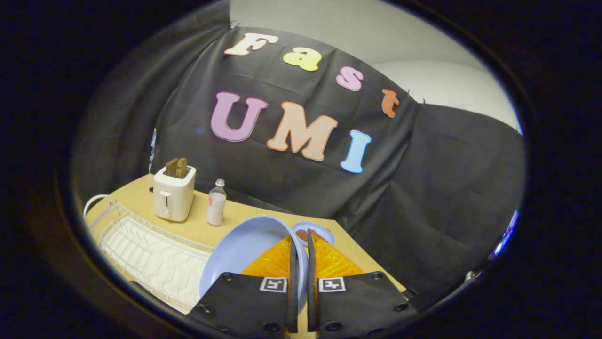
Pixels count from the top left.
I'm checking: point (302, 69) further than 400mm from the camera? yep
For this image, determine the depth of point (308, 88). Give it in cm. 82.2cm
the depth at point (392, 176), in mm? 1123mm
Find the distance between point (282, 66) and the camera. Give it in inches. 29.7in
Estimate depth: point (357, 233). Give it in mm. 1165mm
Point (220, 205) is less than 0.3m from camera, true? nope
